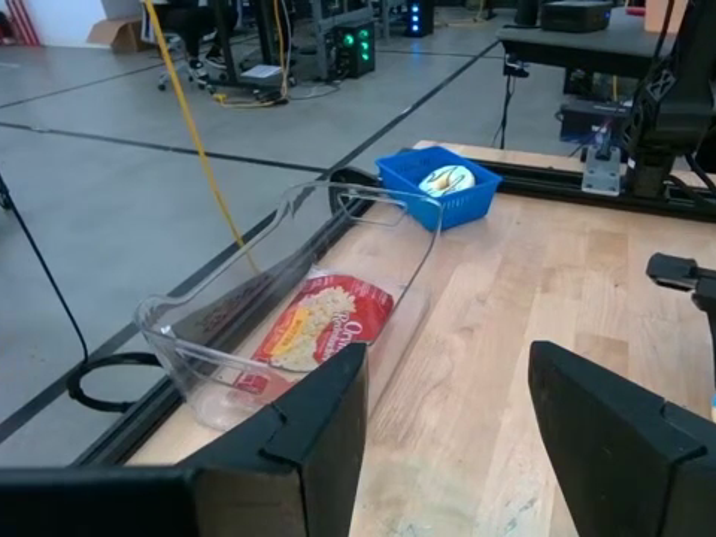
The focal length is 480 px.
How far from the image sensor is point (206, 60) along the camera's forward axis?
4624 millimetres

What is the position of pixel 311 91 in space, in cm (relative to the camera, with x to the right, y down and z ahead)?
(-40.9, -158.4, 439.6)

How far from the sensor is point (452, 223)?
0.622 m

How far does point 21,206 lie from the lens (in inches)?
107.69

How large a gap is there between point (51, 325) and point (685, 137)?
2035mm

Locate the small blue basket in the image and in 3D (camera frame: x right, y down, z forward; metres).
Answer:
(440,188), at (0.109, -0.104, 0.625)

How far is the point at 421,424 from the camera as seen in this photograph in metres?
0.372

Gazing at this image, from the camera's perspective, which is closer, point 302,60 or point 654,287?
point 654,287

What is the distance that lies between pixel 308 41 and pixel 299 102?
935 mm

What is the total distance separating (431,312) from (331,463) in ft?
1.378

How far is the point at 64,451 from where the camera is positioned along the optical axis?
135.7 cm

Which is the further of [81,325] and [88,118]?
[88,118]

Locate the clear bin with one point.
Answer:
(294, 322)

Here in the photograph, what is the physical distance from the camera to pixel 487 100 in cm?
383.9

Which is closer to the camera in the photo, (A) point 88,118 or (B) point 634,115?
(B) point 634,115

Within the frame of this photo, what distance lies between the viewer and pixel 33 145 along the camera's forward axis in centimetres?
355.0

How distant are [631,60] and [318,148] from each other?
2.499m

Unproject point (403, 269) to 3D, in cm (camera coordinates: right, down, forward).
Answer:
(5.4, 0.1, 55.5)

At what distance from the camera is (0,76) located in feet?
17.383
